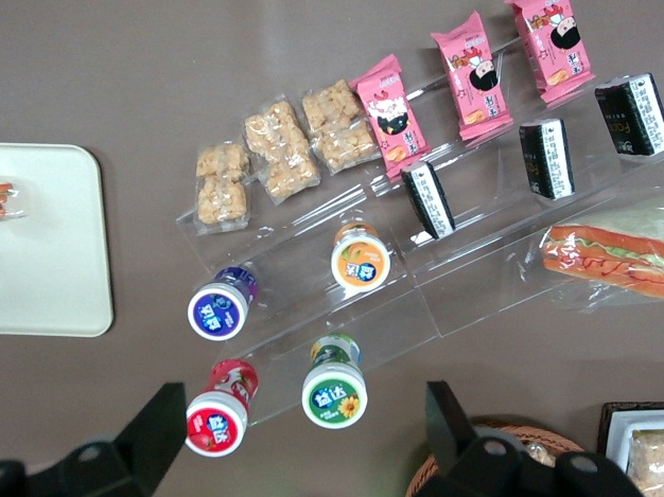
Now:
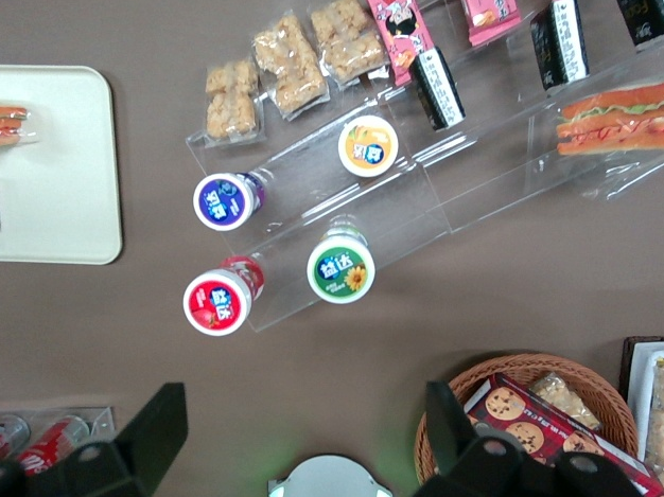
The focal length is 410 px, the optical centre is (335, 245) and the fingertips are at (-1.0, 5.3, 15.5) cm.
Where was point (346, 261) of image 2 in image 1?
[339, 392]
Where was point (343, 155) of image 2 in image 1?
[335, 271]
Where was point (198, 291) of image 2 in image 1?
[196, 418]
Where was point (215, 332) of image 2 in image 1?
[212, 453]
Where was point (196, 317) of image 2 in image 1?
[194, 441]
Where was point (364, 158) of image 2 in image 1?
[356, 276]
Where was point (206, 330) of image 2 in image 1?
[203, 452]
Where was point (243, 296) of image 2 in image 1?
[239, 420]
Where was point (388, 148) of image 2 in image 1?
[381, 267]
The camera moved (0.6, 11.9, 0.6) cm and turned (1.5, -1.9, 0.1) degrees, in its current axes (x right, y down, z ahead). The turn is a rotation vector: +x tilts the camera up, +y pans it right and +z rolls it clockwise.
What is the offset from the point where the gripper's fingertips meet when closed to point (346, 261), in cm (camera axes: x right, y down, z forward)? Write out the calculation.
Match in image 1: (339, 392)
Lens distortion: small
Corrected for the turn = (339, 392) rotated by (-1.5, 1.9, -0.1) degrees = (353, 404)
Shift in y = 404 − 261 = 143 px
Pixels from centre = 404 − 245 = 159 px
Depth = (focal length × move down − pixels from centre × move ahead) ÷ shift = (410 × 11.9 − 159 × 0.6) ÷ 143 = (4879 − 95.4) ÷ 143 = 4783.6 ÷ 143 = 33.5 cm
Right of the camera = (x − centre x) × depth ÷ focal length = (346 − 335) × 33.5 ÷ 410 = 0.9 cm
Down from the camera = (y − centre y) × depth ÷ focal length = (261 − 245) × 33.5 ÷ 410 = 1.3 cm
From the fingertips = (right, down, depth) − fingertips = (0.9, 1.3, 33.5) − (-1.0, 5.3, 15.5) = (1.9, -4.0, 18.0) cm
Would the fingertips close on that exact spot? no
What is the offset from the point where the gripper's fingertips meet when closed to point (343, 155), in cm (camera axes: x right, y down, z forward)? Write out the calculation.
Match in image 1: (335, 271)
Lens distortion: small
Corrected for the turn = (335, 271) rotated by (-1.5, 1.9, -0.1) degrees = (349, 282)
Shift in y = 282 − 155 = 127 px
Pixels from centre = 282 − 245 = 37 px
Depth = (focal length × move down − pixels from centre × move ahead) ÷ shift = (410 × 11.9 − 37 × 0.6) ÷ 127 = (4879 − 22.2) ÷ 127 = 4856.8 ÷ 127 = 38.2 cm
Right of the camera = (x − centre x) × depth ÷ focal length = (343 − 335) × 38.2 ÷ 410 = 0.7 cm
Down from the camera = (y − centre y) × depth ÷ focal length = (155 − 245) × 38.2 ÷ 410 = -8.4 cm
From the fingertips = (right, down, depth) − fingertips = (0.7, -8.4, 38.2) − (-1.0, 5.3, 15.5) = (1.7, -13.7, 22.7) cm
Would the fingertips close on that exact spot? no
